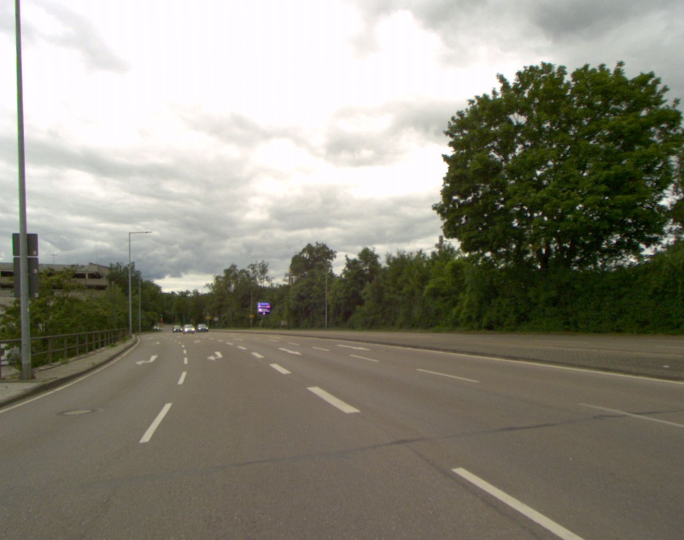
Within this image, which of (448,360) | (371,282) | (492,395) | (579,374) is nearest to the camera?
(492,395)

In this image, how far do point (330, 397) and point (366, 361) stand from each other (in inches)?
292

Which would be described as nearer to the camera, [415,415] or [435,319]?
[415,415]

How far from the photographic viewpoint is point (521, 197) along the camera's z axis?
956 inches

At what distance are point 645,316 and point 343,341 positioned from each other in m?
16.0

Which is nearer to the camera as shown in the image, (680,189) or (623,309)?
(680,189)

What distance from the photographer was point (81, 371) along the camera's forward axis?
51.0ft

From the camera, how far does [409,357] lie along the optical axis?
17.5 m

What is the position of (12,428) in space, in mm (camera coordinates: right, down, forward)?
(-5588, 2680, 7511)

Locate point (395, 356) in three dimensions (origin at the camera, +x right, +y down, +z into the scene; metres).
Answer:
(2.05, 3.42, 18.22)

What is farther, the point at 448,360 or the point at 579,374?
the point at 448,360

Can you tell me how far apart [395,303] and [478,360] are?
95.0 feet

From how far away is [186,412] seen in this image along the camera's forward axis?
8.44m

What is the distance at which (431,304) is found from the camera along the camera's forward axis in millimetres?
38977

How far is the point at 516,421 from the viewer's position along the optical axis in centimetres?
684

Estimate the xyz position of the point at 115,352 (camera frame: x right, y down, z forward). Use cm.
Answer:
(-1214, 443, 2426)

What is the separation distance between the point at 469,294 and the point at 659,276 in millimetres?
13536

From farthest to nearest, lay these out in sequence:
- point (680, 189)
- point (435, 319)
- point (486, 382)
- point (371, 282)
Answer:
point (371, 282) → point (435, 319) → point (680, 189) → point (486, 382)

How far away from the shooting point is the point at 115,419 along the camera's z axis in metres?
7.97

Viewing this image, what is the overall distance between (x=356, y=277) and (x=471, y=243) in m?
27.8

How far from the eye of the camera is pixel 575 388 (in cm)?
971

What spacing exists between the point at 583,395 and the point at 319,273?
5634cm

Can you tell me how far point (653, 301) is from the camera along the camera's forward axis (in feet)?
74.6
